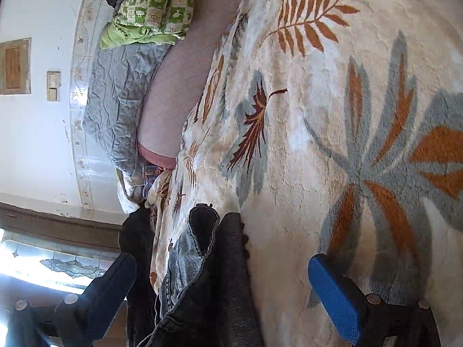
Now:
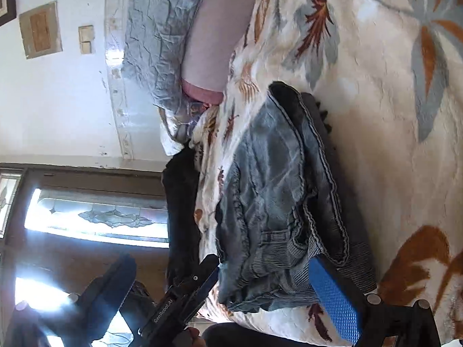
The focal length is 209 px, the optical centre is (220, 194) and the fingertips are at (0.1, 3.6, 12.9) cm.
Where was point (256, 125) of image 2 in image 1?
[182, 239]
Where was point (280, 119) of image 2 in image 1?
[193, 246]
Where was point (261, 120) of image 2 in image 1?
[185, 237]
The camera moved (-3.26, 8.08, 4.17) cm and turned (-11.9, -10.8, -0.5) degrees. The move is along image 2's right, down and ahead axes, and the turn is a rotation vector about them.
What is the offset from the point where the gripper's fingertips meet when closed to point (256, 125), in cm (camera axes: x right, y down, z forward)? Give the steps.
Same point in image 1: (182, 239)
Lens distortion: too large to triangulate
Depth ≈ 21.8 cm
Right of the camera ≈ 3.9 cm
Down from the camera ≈ -7.6 cm
From the fingertips = (right, down, depth) − fingertips = (3.9, -7.6, 21.8) − (0.1, 3.6, 12.9) = (3.8, -11.2, 8.9) cm
Between the fingers? no
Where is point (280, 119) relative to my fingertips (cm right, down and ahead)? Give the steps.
Same point in image 1: (193, 246)
Lens distortion: too large to triangulate
Depth ≈ 17.7 cm
Right of the camera ≈ 5.5 cm
Down from the camera ≈ -6.9 cm
From the fingertips = (right, down, depth) − fingertips = (5.5, -6.9, 17.7) − (0.1, 3.6, 12.9) = (5.4, -10.5, 4.8) cm
Between the fingers? no
